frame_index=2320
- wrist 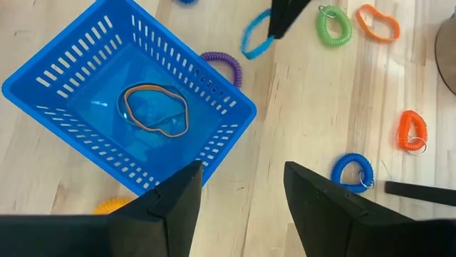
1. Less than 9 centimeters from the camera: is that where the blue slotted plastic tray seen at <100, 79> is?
No.
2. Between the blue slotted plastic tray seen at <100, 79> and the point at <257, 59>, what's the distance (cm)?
16.6 centimeters.
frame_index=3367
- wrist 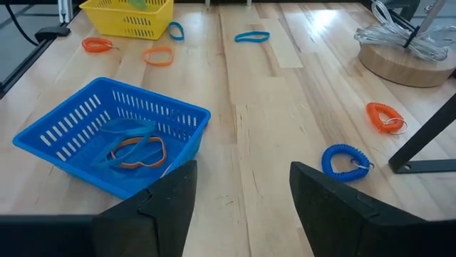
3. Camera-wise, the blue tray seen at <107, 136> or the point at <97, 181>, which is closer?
The point at <97, 181>.
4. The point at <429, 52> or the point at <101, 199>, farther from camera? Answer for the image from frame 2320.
The point at <429, 52>.
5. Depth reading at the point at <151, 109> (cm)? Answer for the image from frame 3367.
27.1 centimeters.
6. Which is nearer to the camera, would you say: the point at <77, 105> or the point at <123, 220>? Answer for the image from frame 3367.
The point at <123, 220>.
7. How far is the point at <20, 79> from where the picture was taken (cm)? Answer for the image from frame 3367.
36.3 centimeters.
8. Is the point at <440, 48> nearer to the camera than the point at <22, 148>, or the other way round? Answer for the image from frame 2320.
The point at <22, 148>.
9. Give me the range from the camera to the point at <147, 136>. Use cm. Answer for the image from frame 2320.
22.6 centimeters.
